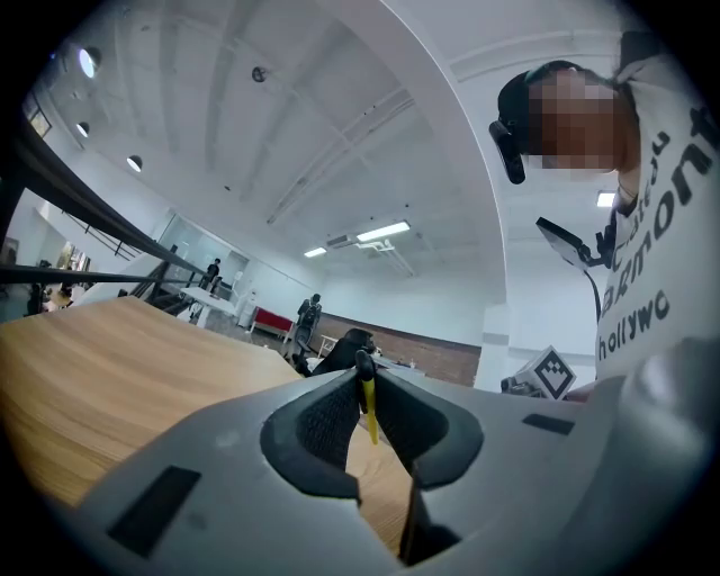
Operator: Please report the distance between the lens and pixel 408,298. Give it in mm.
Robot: Close to 3807 mm.
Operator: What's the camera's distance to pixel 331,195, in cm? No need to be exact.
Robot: The depth is 325 cm.
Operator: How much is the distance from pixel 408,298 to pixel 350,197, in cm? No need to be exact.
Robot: 251 cm or so.
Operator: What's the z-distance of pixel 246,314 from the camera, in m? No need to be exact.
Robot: 4.42 m or so.
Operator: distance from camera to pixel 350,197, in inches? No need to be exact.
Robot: It's roughly 124 in from the lens.
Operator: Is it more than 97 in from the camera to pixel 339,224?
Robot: yes
